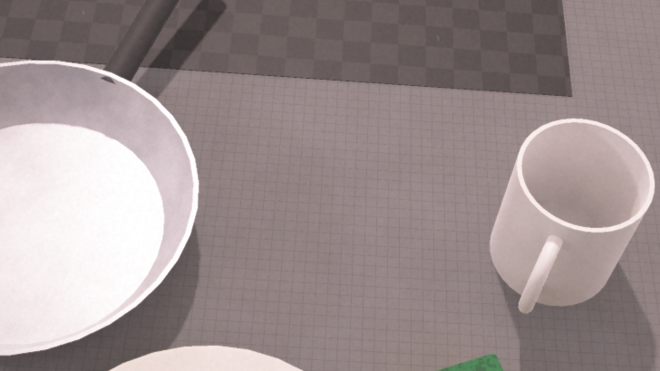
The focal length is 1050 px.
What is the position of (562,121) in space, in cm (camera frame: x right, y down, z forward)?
(15.7, -4.3, 70.3)

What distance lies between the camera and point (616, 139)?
27.69 inches

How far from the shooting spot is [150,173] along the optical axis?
30.66 inches

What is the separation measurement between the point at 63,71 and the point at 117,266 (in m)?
0.158

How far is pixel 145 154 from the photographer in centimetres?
78.0

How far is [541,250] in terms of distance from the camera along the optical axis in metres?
0.688

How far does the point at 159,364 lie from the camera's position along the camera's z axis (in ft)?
2.217

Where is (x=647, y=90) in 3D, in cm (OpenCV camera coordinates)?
(26.1, -7.9, 85.5)

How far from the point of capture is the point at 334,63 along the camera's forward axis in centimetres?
85.2

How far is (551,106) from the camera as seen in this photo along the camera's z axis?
84.0 centimetres

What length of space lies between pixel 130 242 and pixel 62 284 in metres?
0.055

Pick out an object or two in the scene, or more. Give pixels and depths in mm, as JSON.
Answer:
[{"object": "mug", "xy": [575, 192], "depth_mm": 767}]

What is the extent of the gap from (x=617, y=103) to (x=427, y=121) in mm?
159

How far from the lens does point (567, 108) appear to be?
0.840 metres
